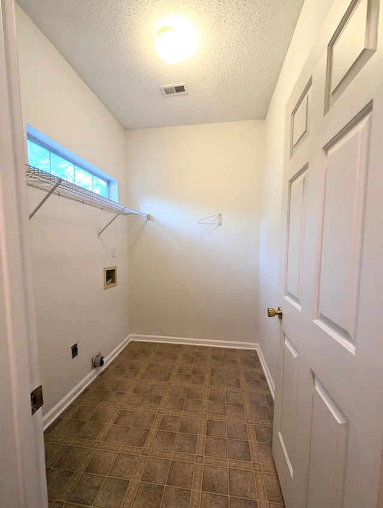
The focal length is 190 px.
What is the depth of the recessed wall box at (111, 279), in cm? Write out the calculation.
Edge pixels: (110, 266), (110, 288)
Real size ≈ 25.0 cm
Apparent size = 288 − 266 = 22 px
Distance from the camera = focal length × real size ÷ apparent size = 190 × 25.0 ÷ 22 = 215.9 cm
